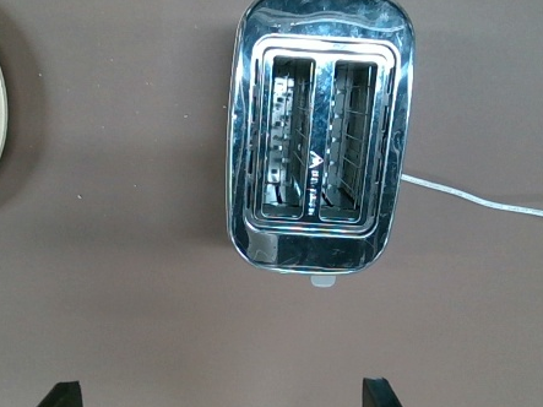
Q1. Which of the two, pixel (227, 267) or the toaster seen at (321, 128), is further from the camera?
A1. pixel (227, 267)

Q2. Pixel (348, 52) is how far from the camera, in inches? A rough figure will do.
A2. ~16 in

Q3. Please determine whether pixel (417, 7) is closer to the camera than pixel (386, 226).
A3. no

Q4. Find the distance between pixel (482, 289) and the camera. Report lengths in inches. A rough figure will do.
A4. ~25 in

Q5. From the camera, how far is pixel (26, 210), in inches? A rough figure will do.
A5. ~24 in

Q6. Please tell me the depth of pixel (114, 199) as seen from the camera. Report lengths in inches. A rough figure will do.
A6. ~24 in

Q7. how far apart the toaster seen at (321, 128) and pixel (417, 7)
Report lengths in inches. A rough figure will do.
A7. ~10 in

